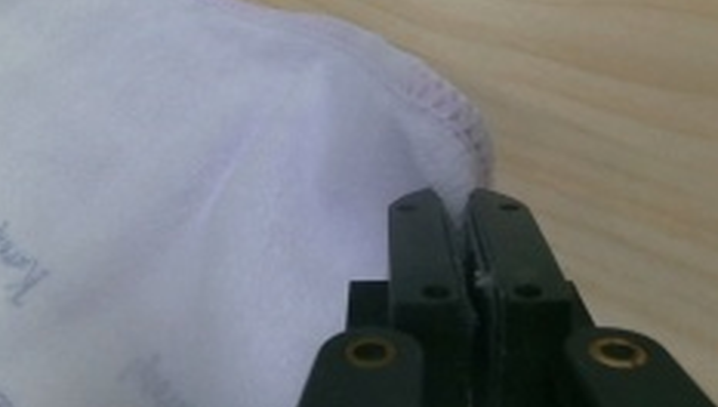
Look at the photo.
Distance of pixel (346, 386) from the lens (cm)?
7
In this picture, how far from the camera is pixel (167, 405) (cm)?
10
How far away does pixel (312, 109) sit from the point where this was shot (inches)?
5
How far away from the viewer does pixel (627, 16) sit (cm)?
15
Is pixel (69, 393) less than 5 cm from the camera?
No
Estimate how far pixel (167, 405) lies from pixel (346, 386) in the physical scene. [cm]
5
